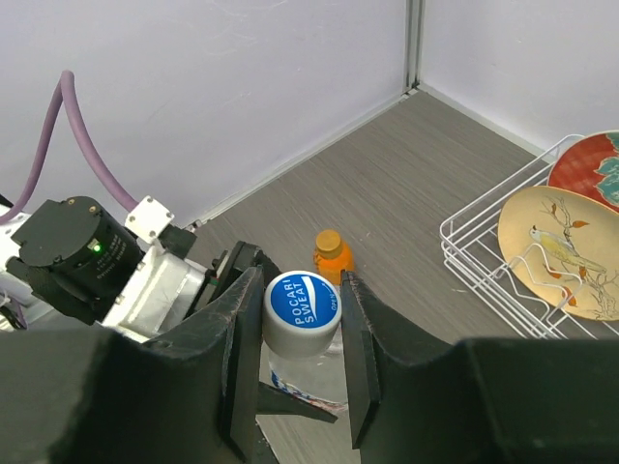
<question>Estimate where the squat orange bottle is relative to the camera in 3D, returning x, y, z in metres with axes x right, y down, z forward.</question>
<answer>(0.035, 0.041, 0.577)</answer>
